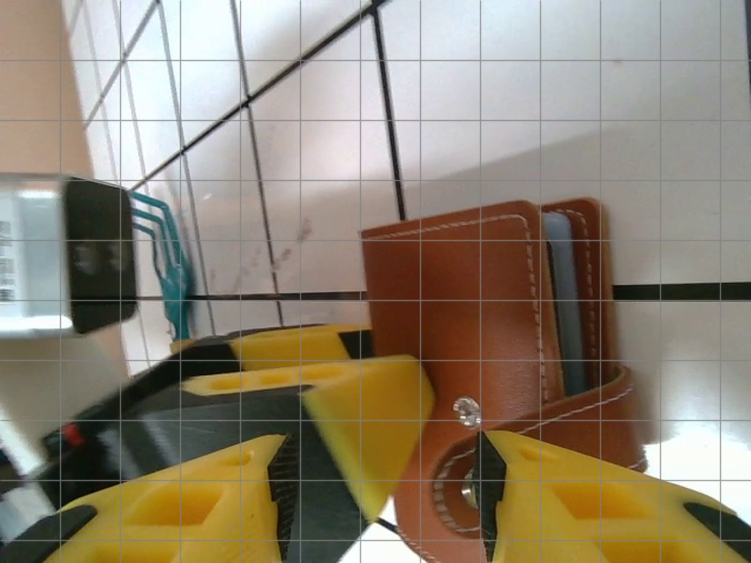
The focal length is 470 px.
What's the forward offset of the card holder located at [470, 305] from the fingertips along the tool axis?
1.5 inches
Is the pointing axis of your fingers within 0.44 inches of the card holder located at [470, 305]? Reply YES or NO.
NO
